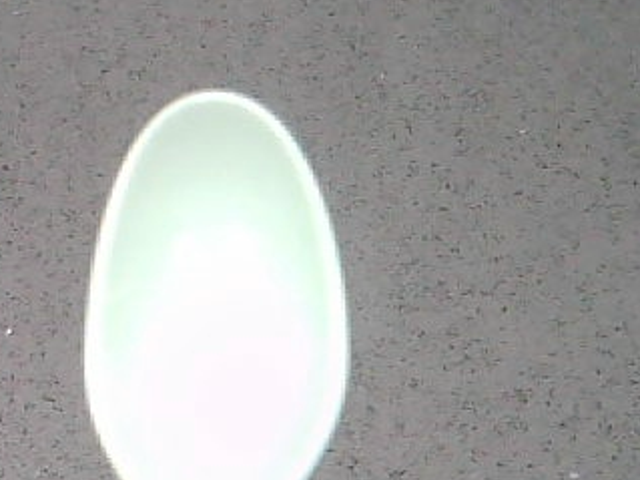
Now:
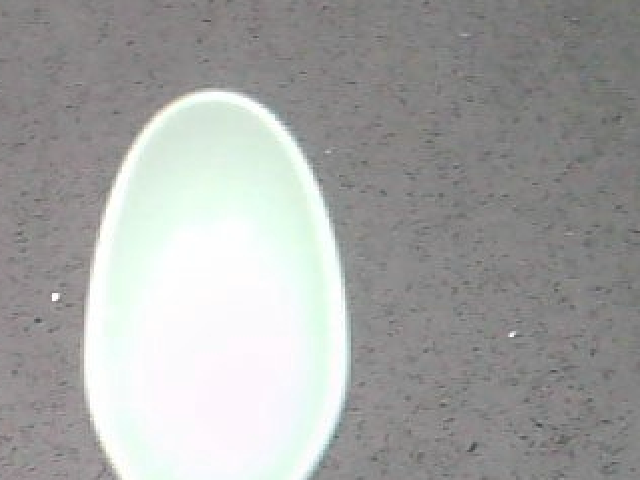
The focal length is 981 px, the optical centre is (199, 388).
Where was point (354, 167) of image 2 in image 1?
[551, 149]
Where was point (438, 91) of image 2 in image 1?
[636, 84]
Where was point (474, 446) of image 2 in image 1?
out of view
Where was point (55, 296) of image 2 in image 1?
hidden
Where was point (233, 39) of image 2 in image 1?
[436, 18]
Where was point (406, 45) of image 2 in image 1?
[605, 38]
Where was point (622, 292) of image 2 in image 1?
out of view
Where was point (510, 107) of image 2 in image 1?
out of view
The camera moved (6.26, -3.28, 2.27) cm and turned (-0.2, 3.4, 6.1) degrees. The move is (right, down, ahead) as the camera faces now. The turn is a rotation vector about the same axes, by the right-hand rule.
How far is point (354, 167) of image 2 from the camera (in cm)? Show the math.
Same point in image 1: (551, 149)
Lens distortion: small
With the camera's turn undone = (551, 149) rotated by (0.2, -3.4, -6.1) degrees = (460, 117)
Shift in x = 460 - 354 = 106 px
Pixels from centre = 460 - 199 = 261 px
Depth = (focal length * move right - pixels from centre * move ahead) / shift = (981 * 6.26 - 261 * 2.27) / 106 = (6141.06 - 592.47) / 106 = 5548.59 / 106 = 52.3 cm
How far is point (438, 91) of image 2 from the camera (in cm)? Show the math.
Same point in image 1: (636, 84)
Lens distortion: small
With the camera's turn undone = (636, 84) rotated by (0.2, -3.4, -6.1) degrees = (535, 47)
Shift in x = 535 - 438 = 97 px
Pixels from centre = 535 - 199 = 336 px
Depth = (focal length * move right - pixels from centre * move ahead) / shift = (981 * 6.26 - 336 * 2.27) / 97 = (6141.06 - 762.72) / 97 = 5378.34 / 97 = 55.4 cm
